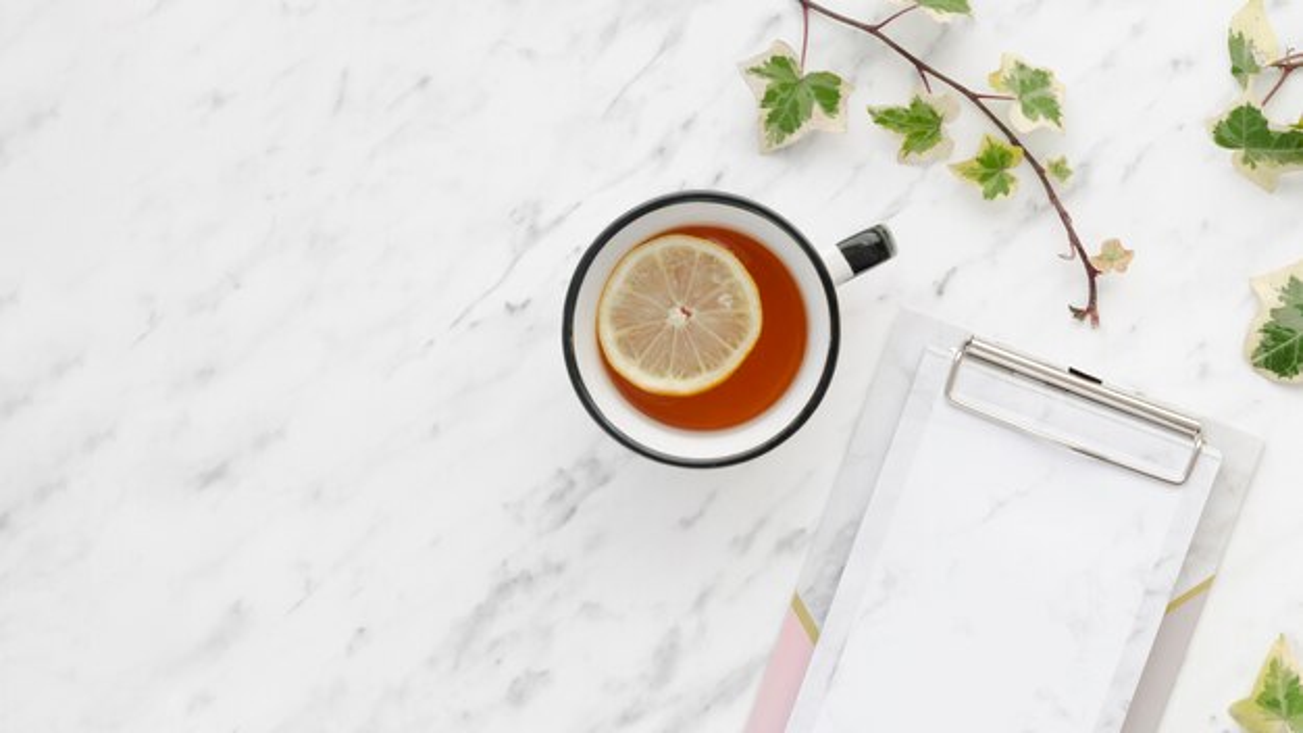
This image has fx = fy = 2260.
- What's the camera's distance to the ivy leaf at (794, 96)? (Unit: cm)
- It's 74.6 cm away.
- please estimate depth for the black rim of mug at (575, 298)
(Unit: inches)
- Somewhere near 27.9 in.
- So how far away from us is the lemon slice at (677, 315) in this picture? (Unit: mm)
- The depth is 717 mm.
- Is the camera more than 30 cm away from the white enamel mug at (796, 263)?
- yes
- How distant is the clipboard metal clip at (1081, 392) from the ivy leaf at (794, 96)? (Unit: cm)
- I get 13.6 cm.
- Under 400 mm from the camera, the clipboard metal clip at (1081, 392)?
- no
